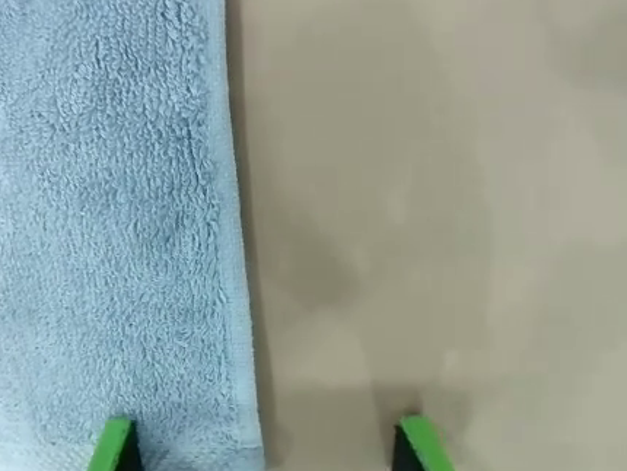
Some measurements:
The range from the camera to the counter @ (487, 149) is 126 millimetres.
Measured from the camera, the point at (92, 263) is 129 millimetres away.
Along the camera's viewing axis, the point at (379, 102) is 122 millimetres out.
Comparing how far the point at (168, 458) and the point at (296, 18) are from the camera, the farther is the point at (168, 458).
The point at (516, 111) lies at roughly 123 millimetres from the camera.
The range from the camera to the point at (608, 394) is 143 millimetres.
